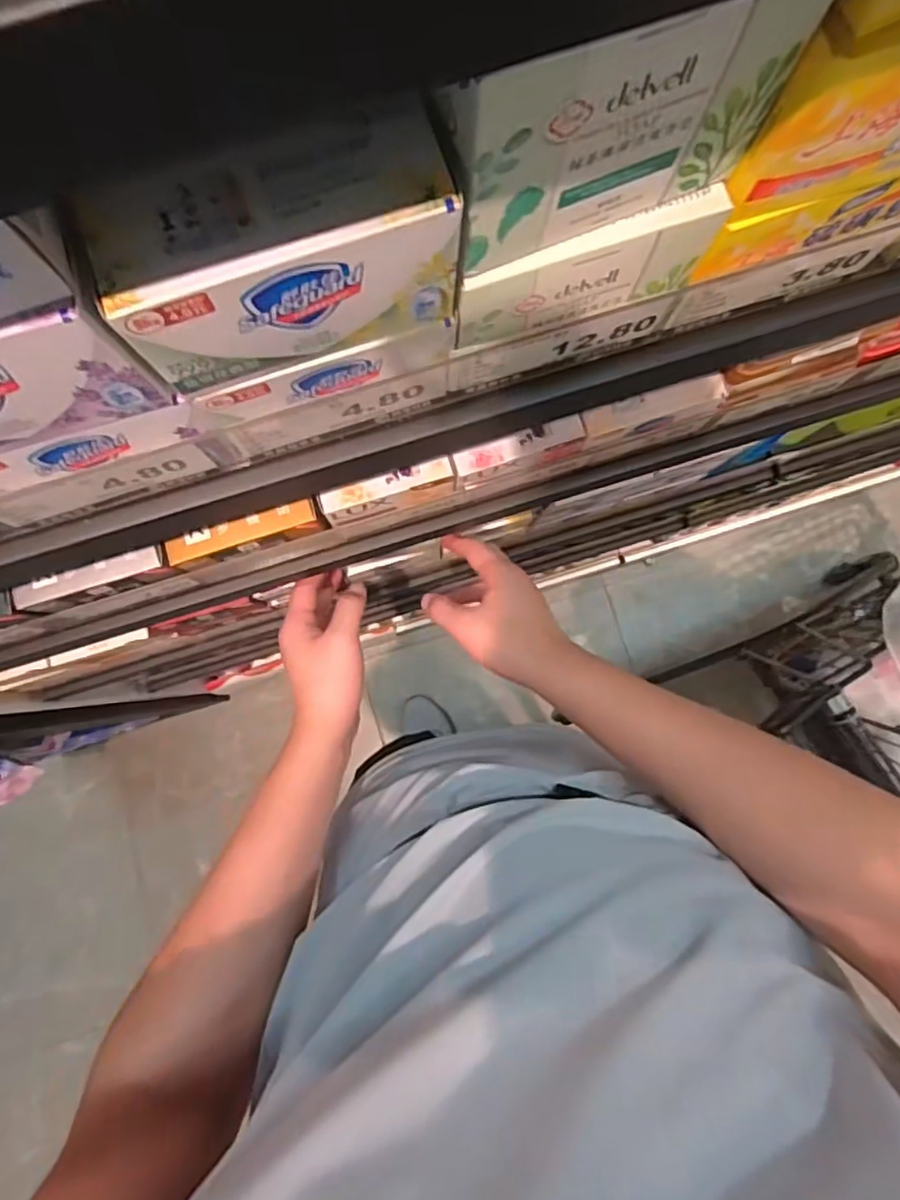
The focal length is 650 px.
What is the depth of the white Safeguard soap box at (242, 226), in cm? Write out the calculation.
Edge pixels: (100, 312), (463, 203)
Physical size ≈ 11.2 cm
Size in pixels = sqrt((463 - 100)^2 + (312 - 203)^2) = 379 px
Distance from the camera = focal length * physical size / size in pixels = 650 * 11.2 / 379 = 19.2 cm
